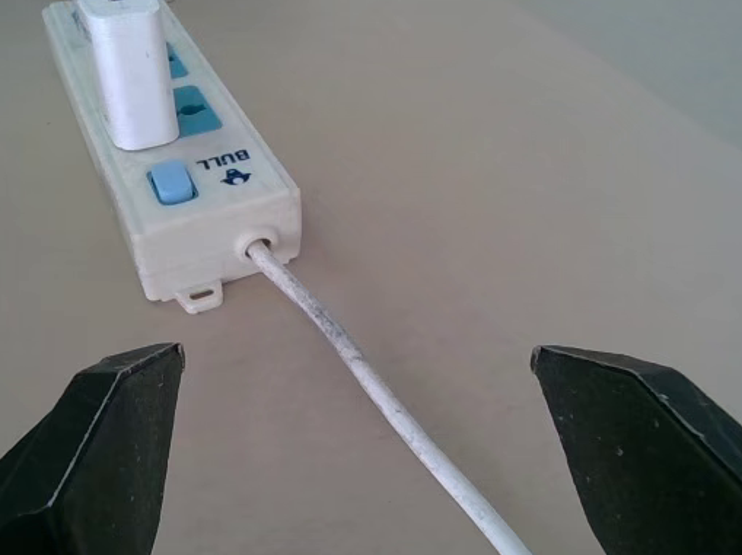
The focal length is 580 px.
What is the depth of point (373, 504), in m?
0.162
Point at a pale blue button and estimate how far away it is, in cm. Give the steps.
Location: (172, 187)
Endpoints: (153, 190), (188, 176)
Apparent size = sqrt((188 - 153)^2 + (190 - 176)^2) = 38 px
True size: about 1.3 cm
Distance from the camera = focal length * true size / apparent size = 580 * 1.3 / 38 = 19.8 cm
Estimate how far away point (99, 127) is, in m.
0.215
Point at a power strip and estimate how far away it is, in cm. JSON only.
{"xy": [209, 194], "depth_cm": 19.3}
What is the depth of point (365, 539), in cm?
15.5
